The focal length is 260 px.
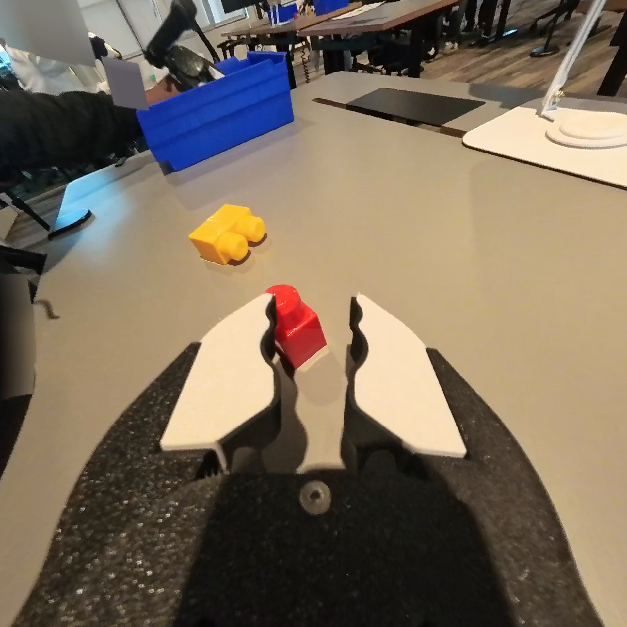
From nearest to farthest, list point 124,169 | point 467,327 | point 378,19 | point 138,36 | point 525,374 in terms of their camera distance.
point 525,374 → point 467,327 → point 124,169 → point 378,19 → point 138,36

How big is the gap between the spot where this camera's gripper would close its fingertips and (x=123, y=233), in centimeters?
39.4

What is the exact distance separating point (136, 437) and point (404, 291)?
7.89 inches

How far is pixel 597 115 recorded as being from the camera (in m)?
0.298

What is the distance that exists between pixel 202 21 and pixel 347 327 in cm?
680.7

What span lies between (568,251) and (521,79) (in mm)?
3583

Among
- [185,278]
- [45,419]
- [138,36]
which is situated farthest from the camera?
[138,36]

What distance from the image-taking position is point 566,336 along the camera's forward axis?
16.8 cm

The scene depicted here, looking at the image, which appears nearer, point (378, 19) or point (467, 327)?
point (467, 327)

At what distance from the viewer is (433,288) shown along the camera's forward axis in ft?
0.701

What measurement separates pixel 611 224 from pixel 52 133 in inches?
26.98

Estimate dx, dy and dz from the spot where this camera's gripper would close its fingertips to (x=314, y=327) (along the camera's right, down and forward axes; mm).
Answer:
(1, 20, 36)

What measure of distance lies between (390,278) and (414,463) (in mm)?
185

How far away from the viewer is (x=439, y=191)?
0.957 ft

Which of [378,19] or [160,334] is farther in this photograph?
[378,19]

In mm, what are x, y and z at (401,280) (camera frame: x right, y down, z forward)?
(75, -28, 226)

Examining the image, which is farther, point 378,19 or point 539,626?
point 378,19

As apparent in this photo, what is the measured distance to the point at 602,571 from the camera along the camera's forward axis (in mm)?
108

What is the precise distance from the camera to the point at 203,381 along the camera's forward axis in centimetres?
7.6

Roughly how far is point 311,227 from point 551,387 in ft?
0.814

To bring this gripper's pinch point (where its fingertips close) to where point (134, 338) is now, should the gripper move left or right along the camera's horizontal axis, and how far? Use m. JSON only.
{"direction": "left", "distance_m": 0.170}

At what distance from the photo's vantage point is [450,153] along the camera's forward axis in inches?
13.26

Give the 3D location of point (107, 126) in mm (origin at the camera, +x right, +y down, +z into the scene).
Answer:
(-347, -315, 443)

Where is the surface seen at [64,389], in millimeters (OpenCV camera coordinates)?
(-217, 66, 229)

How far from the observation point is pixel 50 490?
0.176m

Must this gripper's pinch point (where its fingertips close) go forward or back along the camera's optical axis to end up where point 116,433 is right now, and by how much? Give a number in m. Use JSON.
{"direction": "back", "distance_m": 0.080}

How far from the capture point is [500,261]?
216 millimetres
